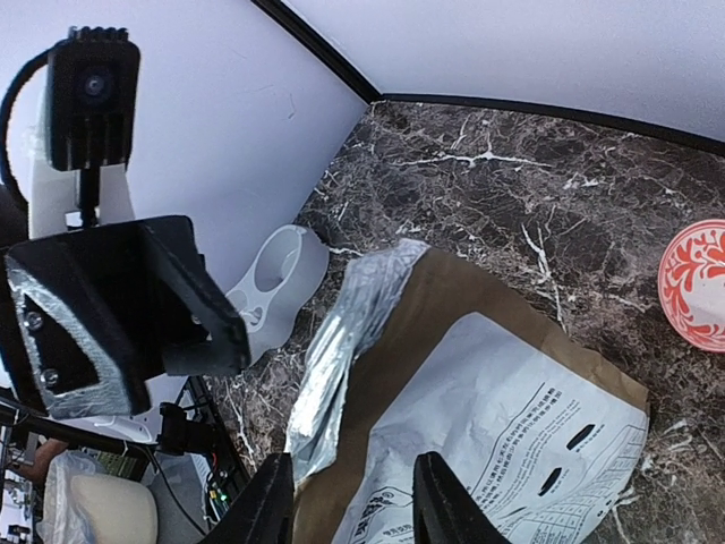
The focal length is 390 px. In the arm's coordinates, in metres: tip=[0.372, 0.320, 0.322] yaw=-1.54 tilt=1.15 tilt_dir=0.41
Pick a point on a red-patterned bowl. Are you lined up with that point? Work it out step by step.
Red-patterned bowl: pixel (691, 282)
Where the gripper would land if lowered vertically: (564, 465)
Error right in the image ≈ 0.162 m
Error up in the image ≈ 0.125 m
Image right, in the arm's axes = (cos(yaw), sin(yaw)) = (cos(-1.54), sin(-1.54)) = (0.031, -1.000)
Image up, in the arm's axes = (-sin(yaw), cos(yaw)) = (1.000, 0.031)
Move = error right × image right + error up × image up = 0.162 × (0.031, -1.000) + 0.125 × (1.000, 0.031) = (0.130, -0.158) m
New position = tip + move = (0.372, 0.320) + (0.130, -0.158) = (0.502, 0.162) m
Length of the move = √(0.130² + (-0.158)²) = 0.205 m
Lined up (within 0.02 m)? 0.205 ≥ 0.02, so no
